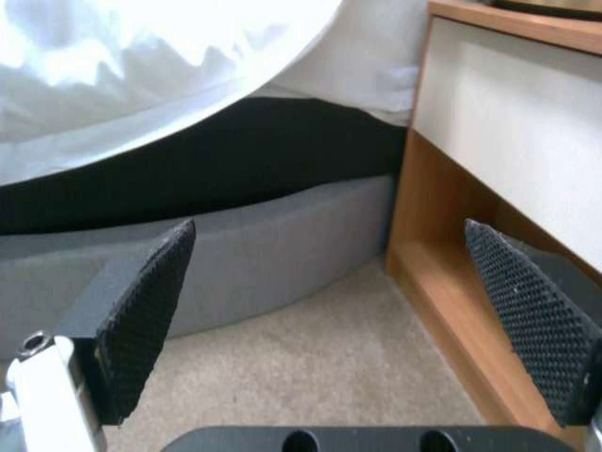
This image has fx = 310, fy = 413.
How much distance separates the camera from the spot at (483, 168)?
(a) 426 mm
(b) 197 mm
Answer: (a)
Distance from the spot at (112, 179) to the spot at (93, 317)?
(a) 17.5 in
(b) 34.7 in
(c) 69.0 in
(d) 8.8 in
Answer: (a)
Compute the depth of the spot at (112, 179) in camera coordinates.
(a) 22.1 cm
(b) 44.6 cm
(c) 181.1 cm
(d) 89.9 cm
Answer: (b)
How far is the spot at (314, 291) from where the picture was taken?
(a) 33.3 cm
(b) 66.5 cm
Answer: (b)
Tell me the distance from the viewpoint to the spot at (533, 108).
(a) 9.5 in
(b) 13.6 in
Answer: (b)
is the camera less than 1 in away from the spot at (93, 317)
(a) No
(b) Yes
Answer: (a)
